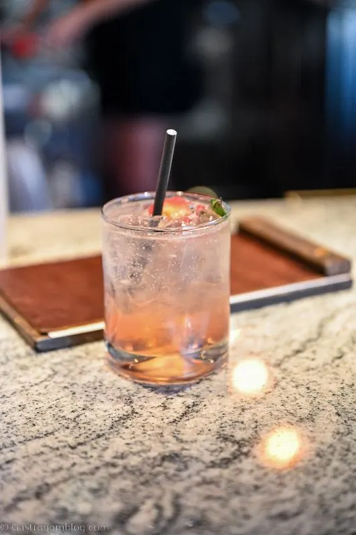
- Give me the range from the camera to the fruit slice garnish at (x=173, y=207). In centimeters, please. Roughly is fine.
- 69 cm
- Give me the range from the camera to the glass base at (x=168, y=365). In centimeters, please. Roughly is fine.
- 68 cm
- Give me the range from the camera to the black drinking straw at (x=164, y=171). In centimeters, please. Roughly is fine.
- 66 cm
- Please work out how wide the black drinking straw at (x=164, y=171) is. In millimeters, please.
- 7 mm
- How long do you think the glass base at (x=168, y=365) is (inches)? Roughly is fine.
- 3 in
